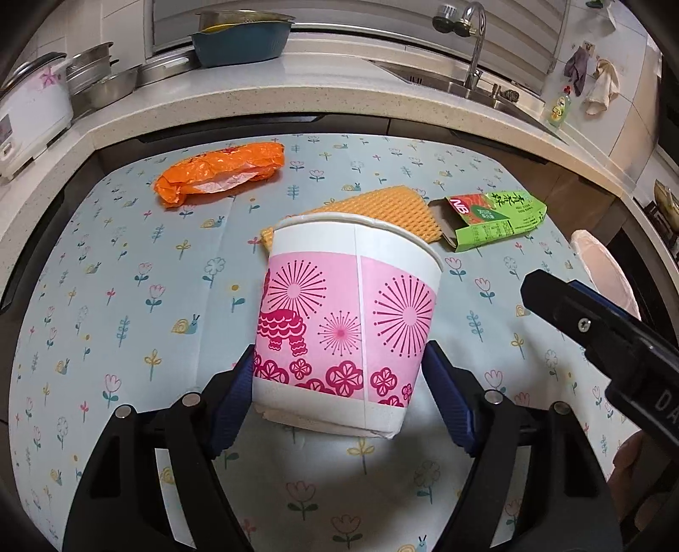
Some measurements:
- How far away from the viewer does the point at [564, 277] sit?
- approximately 21.1 centimeters
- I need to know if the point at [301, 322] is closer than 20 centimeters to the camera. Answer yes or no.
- yes
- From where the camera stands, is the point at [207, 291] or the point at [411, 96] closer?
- the point at [207, 291]
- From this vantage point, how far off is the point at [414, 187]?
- approximately 26.4 centimeters
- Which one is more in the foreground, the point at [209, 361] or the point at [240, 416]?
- the point at [240, 416]
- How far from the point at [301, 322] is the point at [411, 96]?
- approximately 37.5 centimeters
